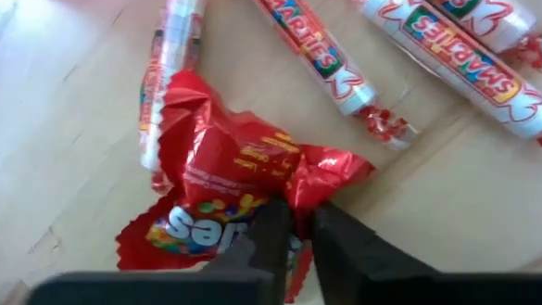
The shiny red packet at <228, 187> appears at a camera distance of nine centimetres.
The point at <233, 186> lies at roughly nine centimetres from the camera.
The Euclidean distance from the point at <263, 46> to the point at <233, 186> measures five centimetres.
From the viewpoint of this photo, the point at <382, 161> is ten centimetres away.
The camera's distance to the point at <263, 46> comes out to ten centimetres.
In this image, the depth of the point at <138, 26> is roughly eleven centimetres.
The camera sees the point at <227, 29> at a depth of ten centimetres.
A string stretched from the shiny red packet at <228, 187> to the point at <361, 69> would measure six centimetres.
